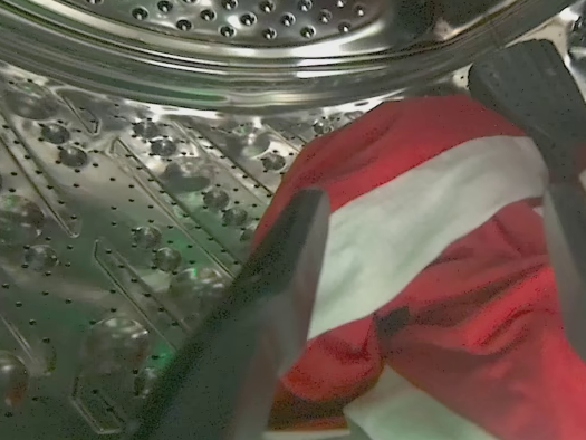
### i need the depth for the clothes at <460, 319>
145 mm.

### Determine whether the spot at pixel <356, 332> is located at a distance greater than 80 mm from the camera.
Yes.

### farther from camera: the spot at pixel <396, 1> than the spot at pixel <448, 370>?
Yes.

